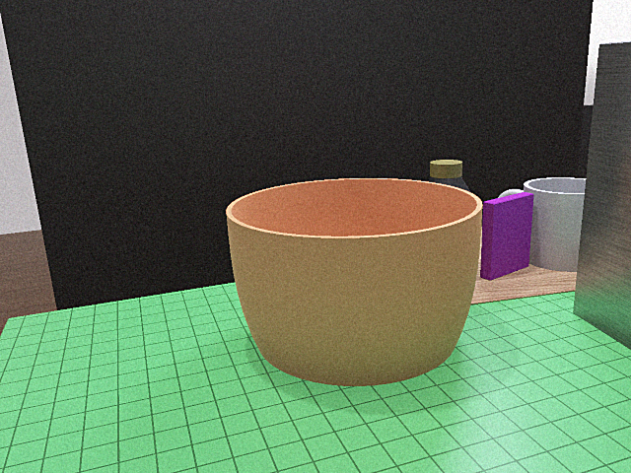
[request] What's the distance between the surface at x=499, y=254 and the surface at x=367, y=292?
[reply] 24.9 cm
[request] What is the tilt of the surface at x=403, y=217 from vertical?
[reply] 3 degrees
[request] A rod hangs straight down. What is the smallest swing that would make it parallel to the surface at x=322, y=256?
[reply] 0 degrees
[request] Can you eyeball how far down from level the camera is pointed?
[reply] 17 degrees
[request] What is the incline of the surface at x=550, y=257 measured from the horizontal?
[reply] 87 degrees
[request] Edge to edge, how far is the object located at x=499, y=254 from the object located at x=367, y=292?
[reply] 7.7 cm
